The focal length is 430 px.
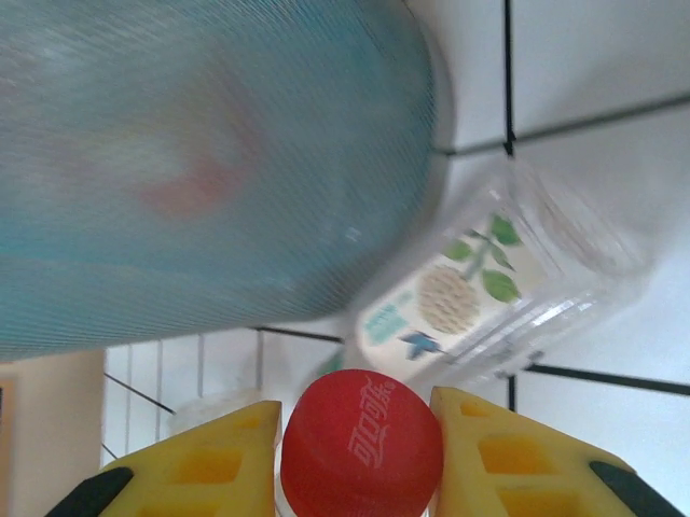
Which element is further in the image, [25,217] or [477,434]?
[25,217]

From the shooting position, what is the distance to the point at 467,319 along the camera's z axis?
14.0 centimetres

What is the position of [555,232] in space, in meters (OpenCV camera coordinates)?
(0.061, -0.009, 0.123)

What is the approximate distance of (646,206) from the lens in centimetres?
15.4

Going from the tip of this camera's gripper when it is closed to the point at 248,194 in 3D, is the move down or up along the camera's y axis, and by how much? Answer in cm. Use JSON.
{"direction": "up", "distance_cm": 5.7}

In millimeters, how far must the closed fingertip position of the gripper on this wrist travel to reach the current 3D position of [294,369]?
212

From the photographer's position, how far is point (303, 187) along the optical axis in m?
0.15

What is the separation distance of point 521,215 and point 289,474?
0.10m

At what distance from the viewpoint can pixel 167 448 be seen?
0.07 m

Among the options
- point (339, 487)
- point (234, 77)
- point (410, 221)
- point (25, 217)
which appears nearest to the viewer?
point (339, 487)

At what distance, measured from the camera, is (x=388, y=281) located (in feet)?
0.55

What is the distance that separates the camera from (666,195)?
150 mm

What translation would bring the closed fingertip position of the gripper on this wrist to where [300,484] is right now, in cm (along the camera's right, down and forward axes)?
(-0.9, -0.1, -2.8)

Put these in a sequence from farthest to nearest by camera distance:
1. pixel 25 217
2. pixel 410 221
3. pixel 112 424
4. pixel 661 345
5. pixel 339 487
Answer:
pixel 112 424 > pixel 410 221 > pixel 661 345 > pixel 25 217 > pixel 339 487

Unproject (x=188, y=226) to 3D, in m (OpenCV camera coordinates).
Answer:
(-0.049, -0.011, 0.133)

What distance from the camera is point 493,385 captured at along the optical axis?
0.19 meters

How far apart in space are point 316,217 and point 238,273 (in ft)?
0.12

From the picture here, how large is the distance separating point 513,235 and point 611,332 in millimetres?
68

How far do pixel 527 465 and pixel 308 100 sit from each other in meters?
0.12

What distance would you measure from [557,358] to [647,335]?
33mm

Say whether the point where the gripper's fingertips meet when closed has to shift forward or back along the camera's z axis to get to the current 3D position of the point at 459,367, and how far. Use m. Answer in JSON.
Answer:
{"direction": "forward", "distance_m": 0.057}

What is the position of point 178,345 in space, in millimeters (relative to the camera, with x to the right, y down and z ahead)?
(-172, 85, 438)

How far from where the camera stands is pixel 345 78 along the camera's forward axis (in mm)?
156

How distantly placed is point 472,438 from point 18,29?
11.9 centimetres

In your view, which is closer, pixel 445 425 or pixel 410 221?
pixel 445 425

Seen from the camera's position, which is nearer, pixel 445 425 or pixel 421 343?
pixel 445 425

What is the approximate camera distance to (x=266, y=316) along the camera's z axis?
0.716 ft
